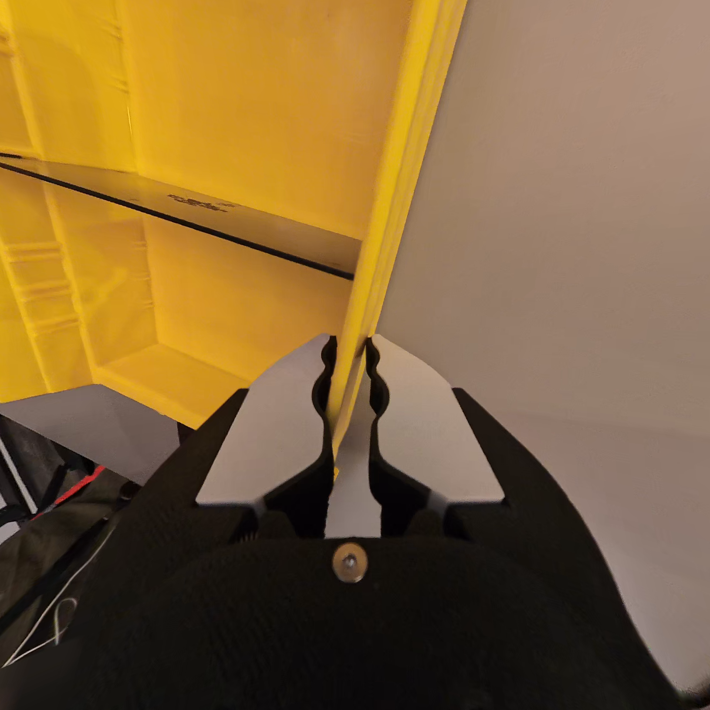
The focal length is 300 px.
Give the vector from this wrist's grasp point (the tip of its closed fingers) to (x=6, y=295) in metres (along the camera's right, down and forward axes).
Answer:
(-0.191, -0.026, 0.019)

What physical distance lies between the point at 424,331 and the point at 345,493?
6.45 inches

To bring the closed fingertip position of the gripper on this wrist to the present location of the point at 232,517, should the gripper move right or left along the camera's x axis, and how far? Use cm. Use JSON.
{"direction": "left", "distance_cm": 2.4}

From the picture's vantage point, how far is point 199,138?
6.74 inches

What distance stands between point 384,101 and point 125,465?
0.478 m

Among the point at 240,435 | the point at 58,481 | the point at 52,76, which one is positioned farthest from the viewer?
the point at 58,481

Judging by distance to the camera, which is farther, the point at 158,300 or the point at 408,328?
the point at 158,300

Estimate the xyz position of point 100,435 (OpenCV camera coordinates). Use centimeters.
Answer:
(-32.5, 10.3, 38.0)

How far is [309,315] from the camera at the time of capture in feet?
0.626

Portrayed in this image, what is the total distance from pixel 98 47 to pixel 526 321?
0.270 metres

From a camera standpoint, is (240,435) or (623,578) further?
(623,578)

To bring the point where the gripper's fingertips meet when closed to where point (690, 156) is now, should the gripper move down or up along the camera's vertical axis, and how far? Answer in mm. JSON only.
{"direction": "up", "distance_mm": 69}

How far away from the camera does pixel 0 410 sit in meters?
0.465

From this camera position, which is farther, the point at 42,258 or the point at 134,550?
the point at 42,258

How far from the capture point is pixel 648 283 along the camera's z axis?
0.438ft

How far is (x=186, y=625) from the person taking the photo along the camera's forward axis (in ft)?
0.142

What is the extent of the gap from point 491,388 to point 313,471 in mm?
141

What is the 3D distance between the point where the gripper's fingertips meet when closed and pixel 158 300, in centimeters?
17.2

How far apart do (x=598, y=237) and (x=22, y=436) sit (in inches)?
138.02

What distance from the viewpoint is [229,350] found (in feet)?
0.737

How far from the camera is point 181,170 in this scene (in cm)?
18.2

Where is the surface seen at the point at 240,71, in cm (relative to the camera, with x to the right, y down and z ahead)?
(-5.8, -14.4, 15.2)

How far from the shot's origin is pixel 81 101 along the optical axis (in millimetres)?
162

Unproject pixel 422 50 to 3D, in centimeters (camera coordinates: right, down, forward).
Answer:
(1.6, -7.1, 6.9)

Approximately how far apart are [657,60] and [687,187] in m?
0.047

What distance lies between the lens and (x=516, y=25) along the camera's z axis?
0.117 meters

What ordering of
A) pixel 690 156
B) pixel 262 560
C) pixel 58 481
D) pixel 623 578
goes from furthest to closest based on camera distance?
pixel 58 481
pixel 623 578
pixel 690 156
pixel 262 560
